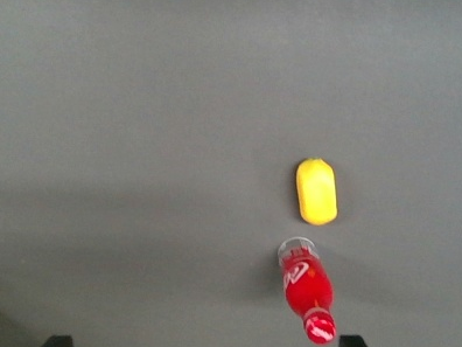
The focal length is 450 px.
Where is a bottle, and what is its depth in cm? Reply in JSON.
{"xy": [308, 289], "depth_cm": 46.8}
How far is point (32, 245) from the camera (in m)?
0.597
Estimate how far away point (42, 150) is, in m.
0.565
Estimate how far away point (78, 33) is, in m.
0.531
